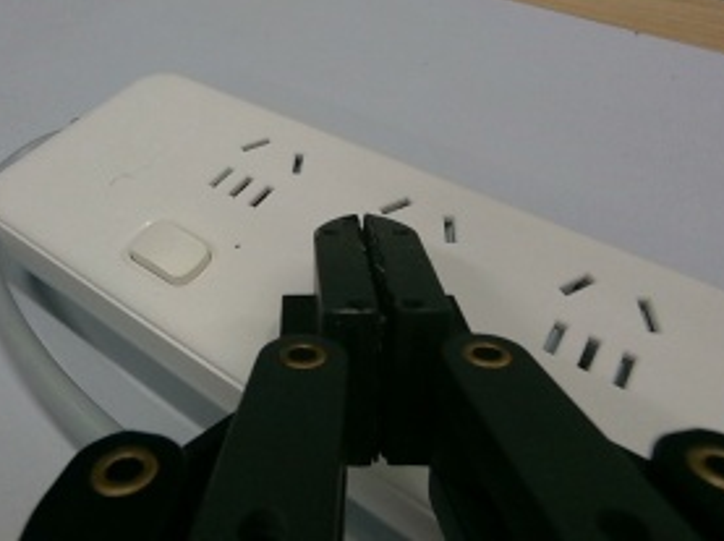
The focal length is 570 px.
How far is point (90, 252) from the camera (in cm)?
12.7
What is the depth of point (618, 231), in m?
0.160
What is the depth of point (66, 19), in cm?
26.2
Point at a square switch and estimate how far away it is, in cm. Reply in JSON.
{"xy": [168, 254], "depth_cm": 12.3}
